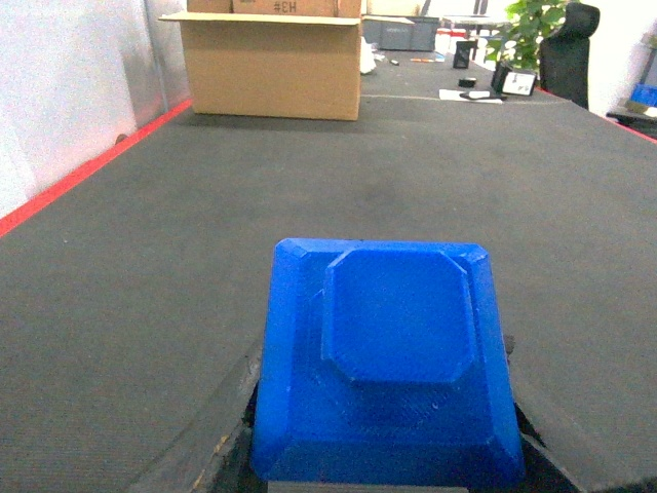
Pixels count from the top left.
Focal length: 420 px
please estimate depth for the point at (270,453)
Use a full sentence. The point at (270,453) appears at a camera distance of 6.4 cm.
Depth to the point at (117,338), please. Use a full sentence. The photo places the point at (117,338) at a depth of 41.1 cm.
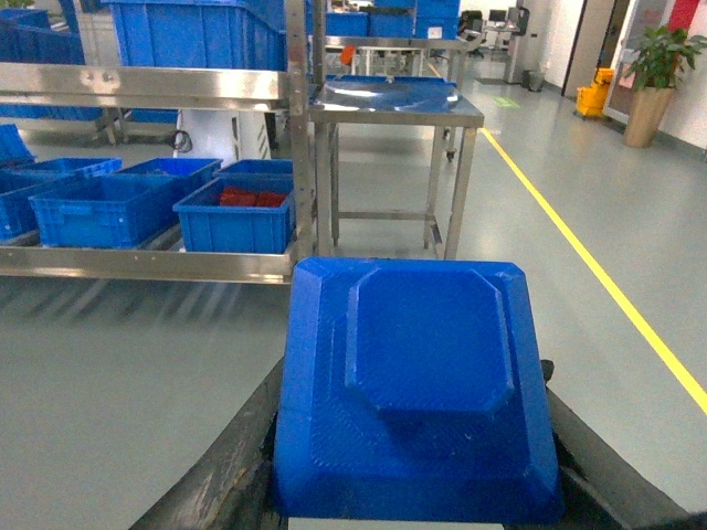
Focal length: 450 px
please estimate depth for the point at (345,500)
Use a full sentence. The point at (345,500) appears at a camera distance of 6.5 cm.
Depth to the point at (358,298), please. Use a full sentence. The photo places the point at (358,298) at a depth of 6.9 cm.
